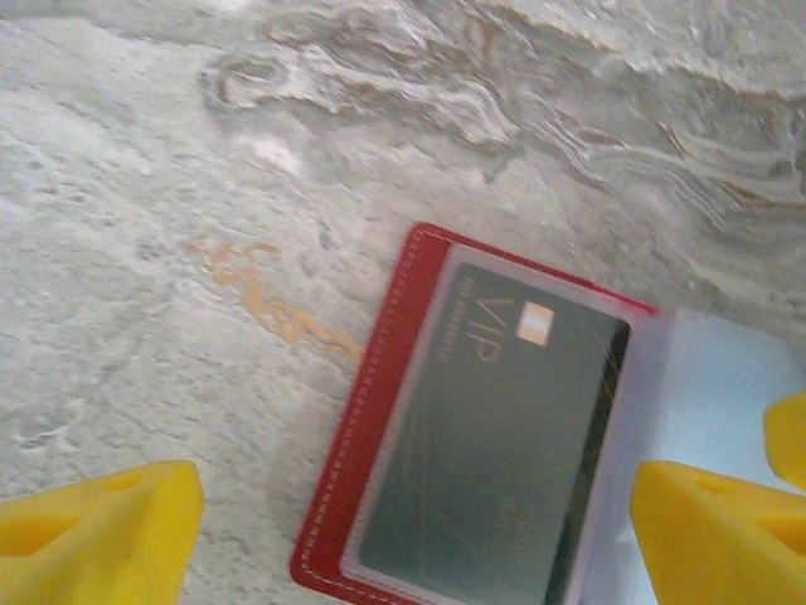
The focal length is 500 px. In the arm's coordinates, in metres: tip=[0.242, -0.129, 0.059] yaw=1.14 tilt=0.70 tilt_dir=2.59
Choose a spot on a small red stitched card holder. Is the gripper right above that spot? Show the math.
Small red stitched card holder: at (357, 429)
Where the gripper would land: (400, 472)
Offset right in the picture: about -0.012 m
Offset up in the picture: about 0.011 m
Picture right, in the arm's axes = (cos(yaw), sin(yaw)) = (cos(1.14), sin(1.14)) = (0.418, 0.909)
Picture up, in the arm's axes = (-sin(yaw), cos(yaw)) = (-0.909, 0.418)
Move = offset right * picture right + offset up * picture up = -0.012 * (0.418, 0.909) + 0.011 * (-0.909, 0.418) = (-0.015, -0.006) m
Target = tip + move = (0.242, -0.129) + (-0.015, -0.006) = (0.227, -0.135) m
Length of the move = sqrt((-0.015)^2 + (-0.006)^2) = 0.016 m
Lined up (within 0.02 m)? 0.016 < 0.02, so yes
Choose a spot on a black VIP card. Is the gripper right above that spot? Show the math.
Black VIP card: at (505, 441)
Where the gripper would land: (400, 472)
Offset right in the picture: about 0.028 m
Offset up in the picture: about 0.008 m
Picture right, in the arm's axes = (cos(yaw), sin(yaw)) = (cos(1.14), sin(1.14)) = (0.418, 0.909)
Picture up, in the arm's axes = (-sin(yaw), cos(yaw)) = (-0.909, 0.418)
Move = offset right * picture right + offset up * picture up = 0.028 * (0.418, 0.909) + 0.008 * (-0.909, 0.418) = (0.004, 0.029) m
Target = tip + move = (0.242, -0.129) + (0.004, 0.029) = (0.246, -0.100) m
Length of the move = sqrt(0.004^2 + 0.029^2) = 0.029 m
Lined up (within 0.02 m)? 0.029 >= 0.02, so no
